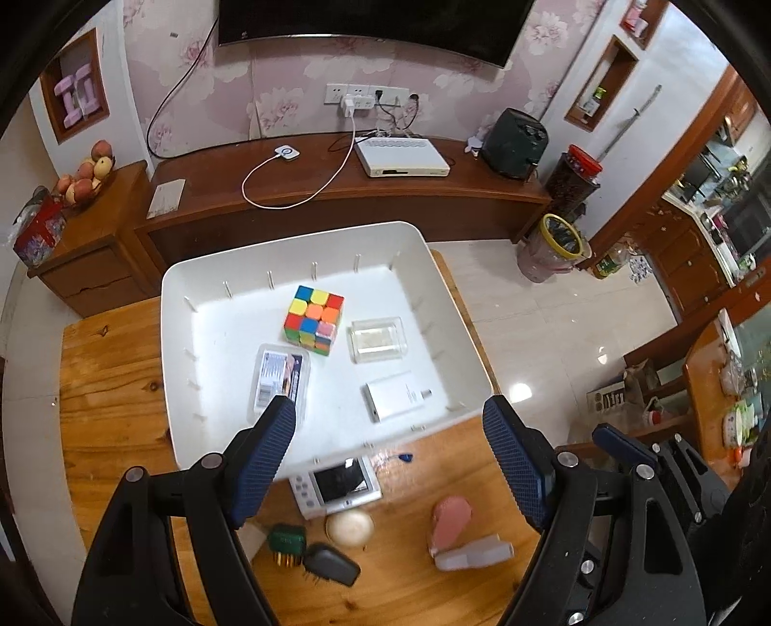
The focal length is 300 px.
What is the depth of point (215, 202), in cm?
75.5
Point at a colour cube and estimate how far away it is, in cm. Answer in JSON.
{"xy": [312, 322], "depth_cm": 29.9}
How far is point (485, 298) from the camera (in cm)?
126.8
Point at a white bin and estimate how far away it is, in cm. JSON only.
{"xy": [215, 324], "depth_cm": 32.5}
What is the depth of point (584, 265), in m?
1.51
